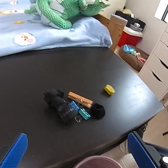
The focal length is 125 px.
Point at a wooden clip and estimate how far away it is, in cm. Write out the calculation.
Location: (80, 99)
Endpoints: (68, 94), (91, 105)
Apparent span = √((91 − 68)² + (105 − 94)²) = 25 px
Physical span ≈ 6.2 cm
Depth = focal length × physical span / apparent span = 125 × 6.2 / 25 = 31.0 cm
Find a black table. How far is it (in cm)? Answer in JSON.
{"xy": [27, 88], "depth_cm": 30.3}
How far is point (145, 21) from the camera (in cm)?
131.4
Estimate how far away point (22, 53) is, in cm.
39.7
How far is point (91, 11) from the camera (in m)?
0.527
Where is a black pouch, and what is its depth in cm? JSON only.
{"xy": [61, 107], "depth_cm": 25.6}
